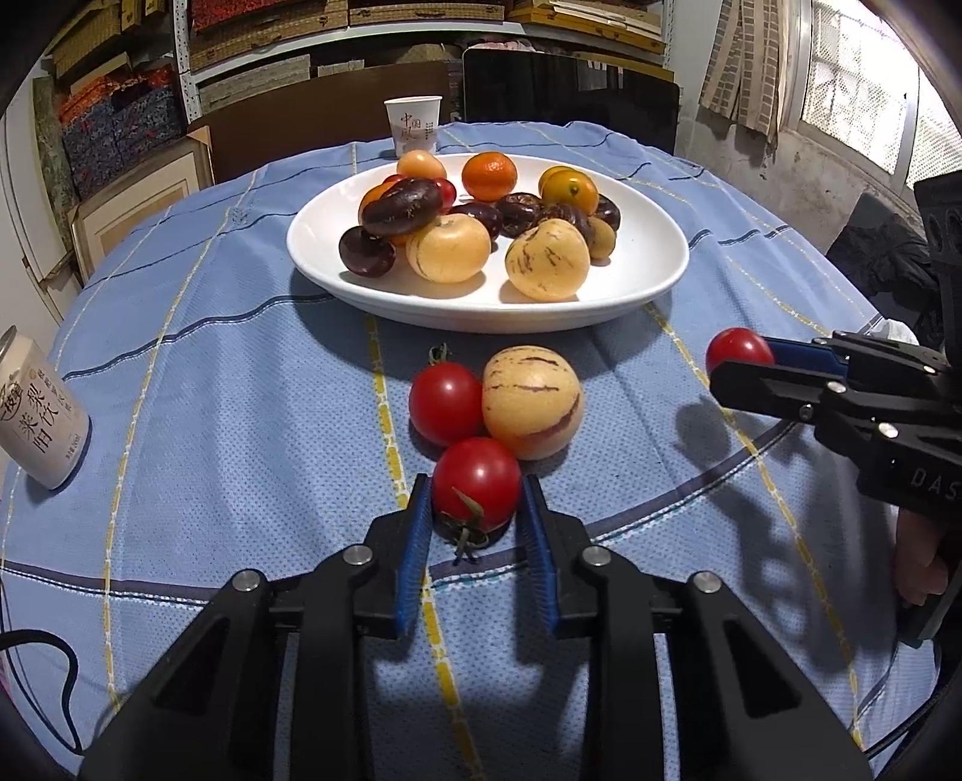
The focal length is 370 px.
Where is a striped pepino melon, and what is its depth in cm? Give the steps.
Location: (532, 402)
Endpoints: (533, 345), (533, 460)
Size in pixels = 460 − 345 = 115 px
True size ≈ 3.9 cm
Depth = focal length × true size ÷ size in pixels = 370 × 3.9 ÷ 115 = 12.5 cm
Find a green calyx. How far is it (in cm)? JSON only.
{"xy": [473, 522], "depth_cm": 10.5}
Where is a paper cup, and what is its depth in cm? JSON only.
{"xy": [412, 124], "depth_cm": 35.8}
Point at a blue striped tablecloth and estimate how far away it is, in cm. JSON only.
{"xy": [239, 372], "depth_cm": 16.4}
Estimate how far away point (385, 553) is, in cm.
8.0
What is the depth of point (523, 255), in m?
0.160
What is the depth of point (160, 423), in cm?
14.3
